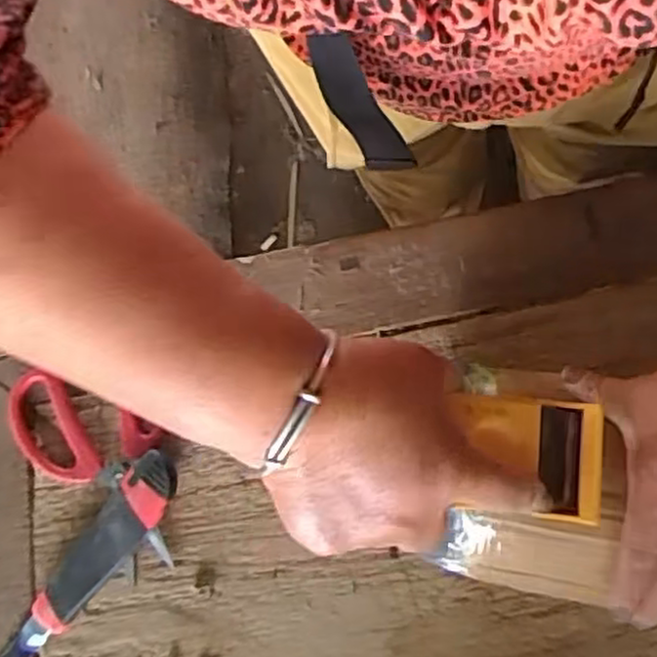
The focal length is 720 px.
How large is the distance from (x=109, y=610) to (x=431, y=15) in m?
0.498

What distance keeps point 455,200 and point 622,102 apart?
0.939ft

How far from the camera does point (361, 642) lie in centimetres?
54.4

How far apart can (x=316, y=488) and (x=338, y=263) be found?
0.317 metres

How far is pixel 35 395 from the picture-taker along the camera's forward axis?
2.026 ft

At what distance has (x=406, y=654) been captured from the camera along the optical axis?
53.7 centimetres

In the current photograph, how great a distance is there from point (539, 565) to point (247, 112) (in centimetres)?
114.4

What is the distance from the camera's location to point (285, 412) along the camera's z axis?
29.3cm

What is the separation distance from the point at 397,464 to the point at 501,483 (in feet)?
0.176

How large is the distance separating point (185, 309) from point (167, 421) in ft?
0.155

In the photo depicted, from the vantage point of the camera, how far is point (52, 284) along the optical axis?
10.58 inches

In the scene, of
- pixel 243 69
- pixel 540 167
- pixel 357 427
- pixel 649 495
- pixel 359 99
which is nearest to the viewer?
pixel 357 427

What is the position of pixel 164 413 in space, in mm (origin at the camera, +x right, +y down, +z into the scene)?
(-62, 32, 294)

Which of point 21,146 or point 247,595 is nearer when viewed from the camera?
point 21,146

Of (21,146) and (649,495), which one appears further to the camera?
(649,495)

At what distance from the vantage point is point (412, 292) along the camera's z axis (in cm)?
59.4

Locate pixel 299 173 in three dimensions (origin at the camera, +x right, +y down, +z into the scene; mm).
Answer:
(-53, -295, 1348)

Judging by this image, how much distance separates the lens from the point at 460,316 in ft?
1.930

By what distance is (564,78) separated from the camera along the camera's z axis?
390 mm

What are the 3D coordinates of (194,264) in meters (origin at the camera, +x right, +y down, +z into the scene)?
(-0.052, -0.027, 0.292)

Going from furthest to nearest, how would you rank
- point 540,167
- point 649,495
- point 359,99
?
point 540,167 → point 649,495 → point 359,99

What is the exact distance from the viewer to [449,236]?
0.599m
